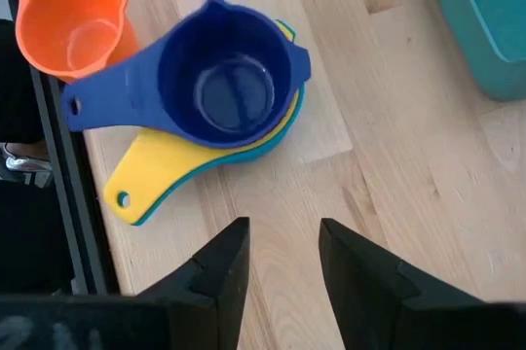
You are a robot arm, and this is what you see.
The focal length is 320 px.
Prompt: Relative to the blue measuring cup at 206,87, is a leftward gripper move in the camera view a move away from or toward it?
Response: Toward.

Prompt: If I want to set a napkin beside the small orange plastic cup at 76,38 on the side facing the blue measuring cup at 206,87, which side of the small orange plastic cup at 76,38 is that in the image, left or right?
Response: Right.

Prompt: Which way should the small teal plastic basket at 509,30 be pushed to move it toward the middle of the photo, left or right?
Response: Left.

